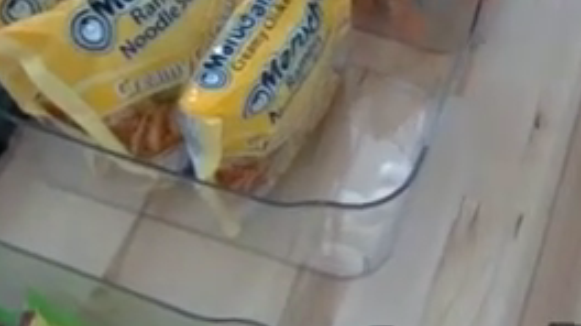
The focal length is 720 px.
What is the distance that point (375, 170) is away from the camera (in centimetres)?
44.7

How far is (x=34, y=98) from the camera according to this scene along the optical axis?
1.358ft

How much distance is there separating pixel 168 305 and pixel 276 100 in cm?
13.2

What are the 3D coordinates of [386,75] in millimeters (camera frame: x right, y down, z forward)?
(66, -58, 486)

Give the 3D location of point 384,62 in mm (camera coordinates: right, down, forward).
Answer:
(65, -68, 492)

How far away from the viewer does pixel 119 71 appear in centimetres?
40.1

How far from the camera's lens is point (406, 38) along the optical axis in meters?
0.498

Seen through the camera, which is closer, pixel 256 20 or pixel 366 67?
pixel 256 20

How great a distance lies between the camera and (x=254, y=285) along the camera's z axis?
1.348 feet

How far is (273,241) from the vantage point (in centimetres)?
42.5

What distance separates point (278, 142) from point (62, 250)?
0.143 meters

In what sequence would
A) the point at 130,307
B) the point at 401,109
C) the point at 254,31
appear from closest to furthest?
the point at 254,31, the point at 130,307, the point at 401,109

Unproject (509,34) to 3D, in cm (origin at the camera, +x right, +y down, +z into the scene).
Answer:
(15.6, -9.2, 50.2)

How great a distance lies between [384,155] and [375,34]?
99mm

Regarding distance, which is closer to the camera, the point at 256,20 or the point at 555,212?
the point at 256,20

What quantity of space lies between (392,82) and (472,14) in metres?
0.073

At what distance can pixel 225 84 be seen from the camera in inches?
13.48

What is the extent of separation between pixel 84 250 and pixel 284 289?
0.386 feet

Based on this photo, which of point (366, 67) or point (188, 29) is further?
point (366, 67)

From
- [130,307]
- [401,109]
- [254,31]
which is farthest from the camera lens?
[401,109]

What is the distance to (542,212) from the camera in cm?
42.2

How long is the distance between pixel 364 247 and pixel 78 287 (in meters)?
0.162

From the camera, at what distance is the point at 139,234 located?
433 millimetres
